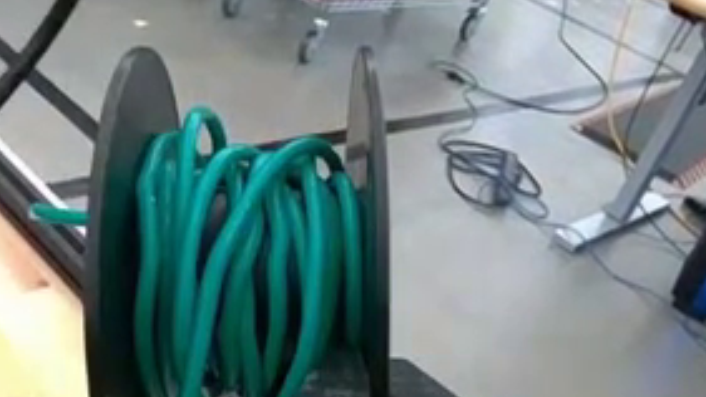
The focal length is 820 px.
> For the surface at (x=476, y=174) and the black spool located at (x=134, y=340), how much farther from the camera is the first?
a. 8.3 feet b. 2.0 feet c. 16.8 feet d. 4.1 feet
a.
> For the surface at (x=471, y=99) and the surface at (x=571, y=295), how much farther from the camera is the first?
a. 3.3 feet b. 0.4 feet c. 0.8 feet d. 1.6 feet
a.
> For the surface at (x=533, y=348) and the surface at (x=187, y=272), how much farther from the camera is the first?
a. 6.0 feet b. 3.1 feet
a.
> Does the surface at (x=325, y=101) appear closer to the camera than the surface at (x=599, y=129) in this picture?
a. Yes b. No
a.
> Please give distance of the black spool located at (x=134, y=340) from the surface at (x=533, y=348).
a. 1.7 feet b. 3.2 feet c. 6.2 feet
c.
